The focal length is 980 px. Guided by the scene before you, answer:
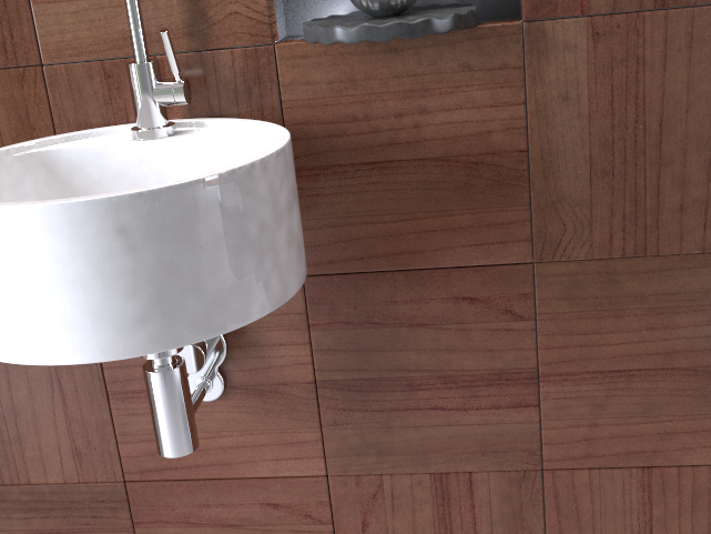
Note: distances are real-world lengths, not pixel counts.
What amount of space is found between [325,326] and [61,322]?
491 mm

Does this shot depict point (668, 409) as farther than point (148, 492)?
No

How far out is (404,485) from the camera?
1458 millimetres

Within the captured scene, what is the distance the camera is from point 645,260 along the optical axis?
4.27 ft

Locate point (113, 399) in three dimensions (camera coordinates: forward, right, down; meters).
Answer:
(1.46, -0.36, 0.20)

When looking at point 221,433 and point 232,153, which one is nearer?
point 232,153

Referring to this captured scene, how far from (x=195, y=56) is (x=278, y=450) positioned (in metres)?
0.58

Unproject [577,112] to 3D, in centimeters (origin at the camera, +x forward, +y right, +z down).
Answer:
(125, 28, -20)

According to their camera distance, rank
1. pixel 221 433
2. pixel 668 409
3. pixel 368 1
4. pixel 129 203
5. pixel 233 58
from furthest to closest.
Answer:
1. pixel 221 433
2. pixel 668 409
3. pixel 233 58
4. pixel 368 1
5. pixel 129 203

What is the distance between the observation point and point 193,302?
99 cm

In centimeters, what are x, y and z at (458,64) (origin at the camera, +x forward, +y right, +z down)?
(125, 13, -26)

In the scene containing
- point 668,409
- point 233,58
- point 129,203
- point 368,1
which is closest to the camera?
point 129,203

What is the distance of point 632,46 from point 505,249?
31cm

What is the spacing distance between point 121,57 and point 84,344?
48 cm

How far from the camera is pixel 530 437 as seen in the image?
141cm

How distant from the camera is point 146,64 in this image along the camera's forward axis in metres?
1.22

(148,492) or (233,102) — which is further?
(148,492)

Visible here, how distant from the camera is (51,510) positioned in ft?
5.07

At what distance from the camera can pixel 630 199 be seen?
4.19 feet

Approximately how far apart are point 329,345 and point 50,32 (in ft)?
1.86

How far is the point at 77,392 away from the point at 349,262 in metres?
0.47

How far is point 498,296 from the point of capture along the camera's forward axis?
134 cm

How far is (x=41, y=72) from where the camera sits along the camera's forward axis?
131 cm
